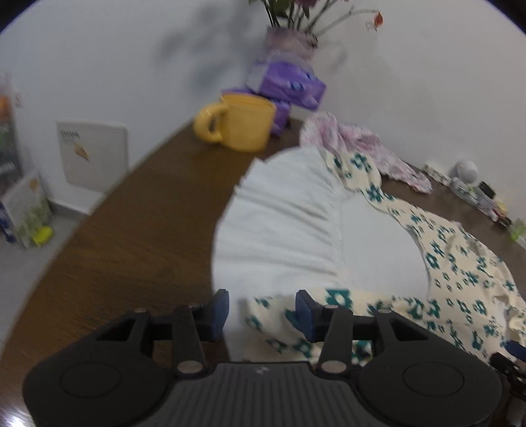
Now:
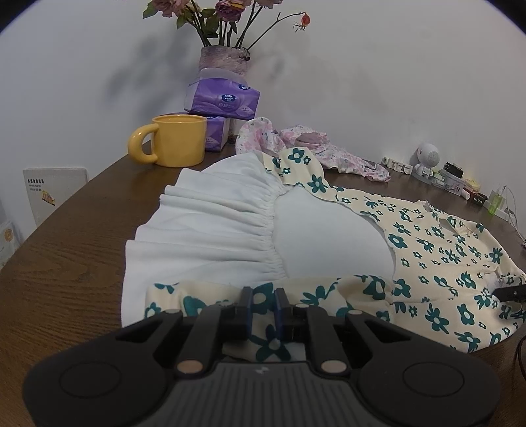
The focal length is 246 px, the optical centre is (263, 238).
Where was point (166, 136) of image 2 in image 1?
[236, 119]
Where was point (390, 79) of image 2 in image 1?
[446, 92]
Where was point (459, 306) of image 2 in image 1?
[472, 331]
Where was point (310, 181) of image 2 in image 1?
[368, 189]
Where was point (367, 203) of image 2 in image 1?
[412, 217]
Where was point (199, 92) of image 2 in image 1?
[268, 76]
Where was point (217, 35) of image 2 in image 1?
[286, 16]
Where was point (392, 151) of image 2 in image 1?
[434, 159]
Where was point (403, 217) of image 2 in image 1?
[439, 236]
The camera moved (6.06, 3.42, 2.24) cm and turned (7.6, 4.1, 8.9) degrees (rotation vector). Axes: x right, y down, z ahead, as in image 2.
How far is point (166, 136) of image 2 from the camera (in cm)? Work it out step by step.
In image 1: (236, 119)
Lens distortion: too large to triangulate
Estimated depth ≈ 34.2 cm
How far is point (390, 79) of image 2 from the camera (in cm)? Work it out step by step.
In image 1: (446, 92)
Lens distortion: too large to triangulate
Estimated depth ≈ 57.0 cm
